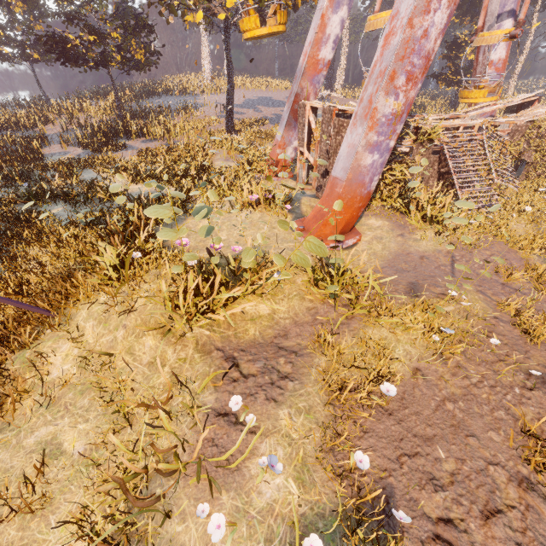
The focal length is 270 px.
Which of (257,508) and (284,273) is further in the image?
(284,273)

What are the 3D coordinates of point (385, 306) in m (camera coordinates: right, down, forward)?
(2.73, 0.82, 6.63)

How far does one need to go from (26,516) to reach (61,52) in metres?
28.4

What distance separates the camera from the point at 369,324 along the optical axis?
6.24 m

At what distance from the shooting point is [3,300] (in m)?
5.99

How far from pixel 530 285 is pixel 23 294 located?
15082 millimetres

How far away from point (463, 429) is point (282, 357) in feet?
11.0

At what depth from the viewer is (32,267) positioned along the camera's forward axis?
30.2 feet

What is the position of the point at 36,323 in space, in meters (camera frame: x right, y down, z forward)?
(-6.29, 1.35, 7.25)

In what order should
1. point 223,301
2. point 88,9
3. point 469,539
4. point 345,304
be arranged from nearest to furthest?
point 469,539 → point 223,301 → point 345,304 → point 88,9

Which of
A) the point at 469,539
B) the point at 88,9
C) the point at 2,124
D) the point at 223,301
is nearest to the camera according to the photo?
the point at 469,539

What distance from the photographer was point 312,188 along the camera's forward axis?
1503cm

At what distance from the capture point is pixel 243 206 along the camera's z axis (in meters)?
11.9

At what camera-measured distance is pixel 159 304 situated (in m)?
6.33

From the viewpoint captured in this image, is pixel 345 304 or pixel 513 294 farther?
pixel 513 294

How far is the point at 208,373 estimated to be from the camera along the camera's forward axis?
5309 mm

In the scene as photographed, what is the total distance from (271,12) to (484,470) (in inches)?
569

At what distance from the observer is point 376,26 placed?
1046cm

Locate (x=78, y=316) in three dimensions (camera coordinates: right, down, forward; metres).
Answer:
(-4.75, 1.07, 6.65)

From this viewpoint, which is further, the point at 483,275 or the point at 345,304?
the point at 483,275

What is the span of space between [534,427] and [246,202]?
1097 centimetres

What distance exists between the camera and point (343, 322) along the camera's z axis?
257 inches

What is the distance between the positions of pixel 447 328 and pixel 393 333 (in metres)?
1.11
